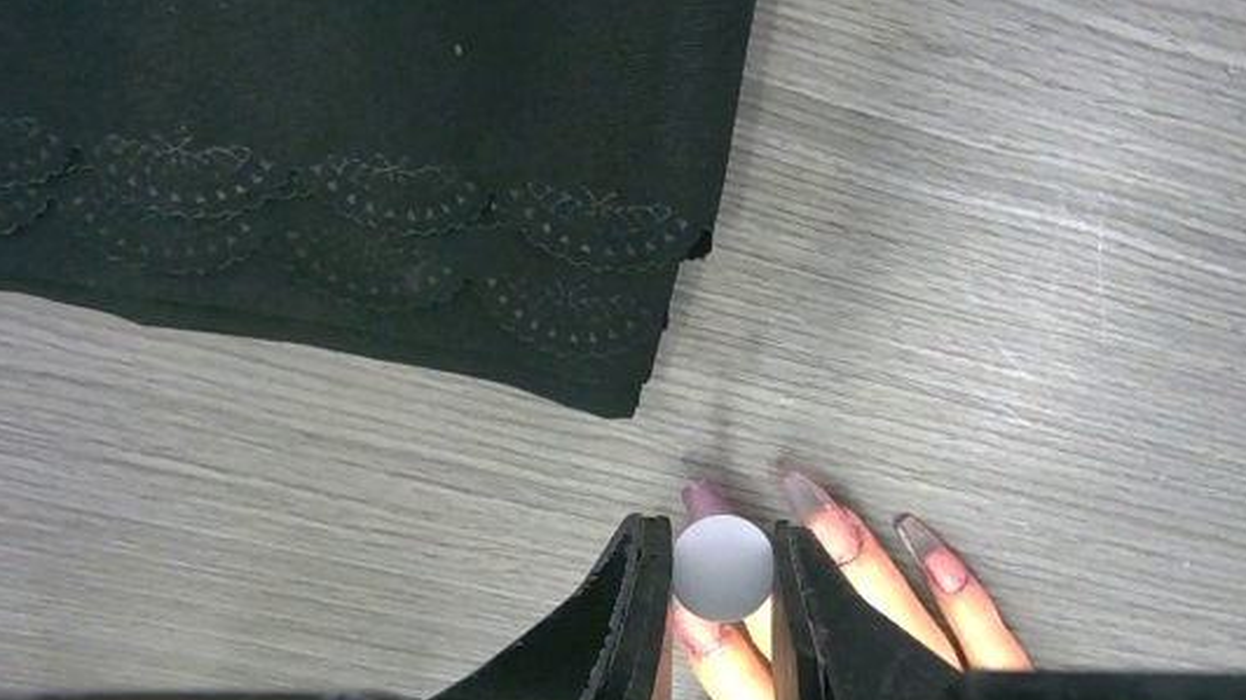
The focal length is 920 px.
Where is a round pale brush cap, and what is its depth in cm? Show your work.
Position in the image: (722, 565)
Edge pixels: (723, 516), (723, 621)
Span in pixels = 621 - 516 = 105 px
Real span ~ 1.8 cm
Depth = focal length * real span / span in pixels = 920 * 1.8 / 105 = 15.8 cm
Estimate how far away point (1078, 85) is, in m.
0.170
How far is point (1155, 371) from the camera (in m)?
0.196
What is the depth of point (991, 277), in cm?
18.6
